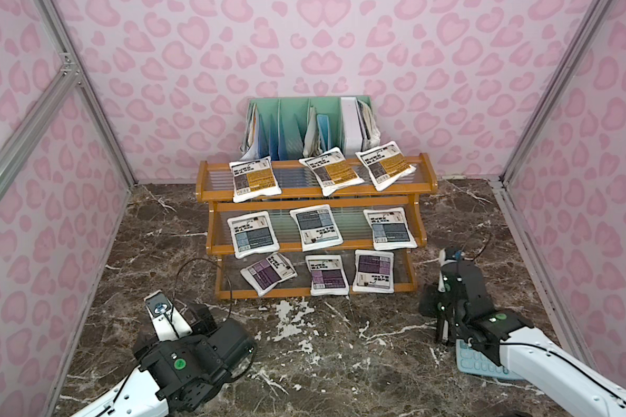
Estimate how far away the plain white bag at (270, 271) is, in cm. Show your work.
True size: about 11.4 cm
Opposite edges: (250, 282), (289, 260)
Apparent size = sqrt((289 - 250)^2 + (282 - 260)^2) = 45 px
Focal length: about 390 px
Depth = focal length * true size / apparent size = 390 * 11.4 / 45 = 98.8 cm
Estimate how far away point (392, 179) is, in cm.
79.9
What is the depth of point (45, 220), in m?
0.883
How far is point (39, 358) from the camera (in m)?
0.860
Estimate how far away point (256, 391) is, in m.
0.839
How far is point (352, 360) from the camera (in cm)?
87.8
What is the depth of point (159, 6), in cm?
88.0
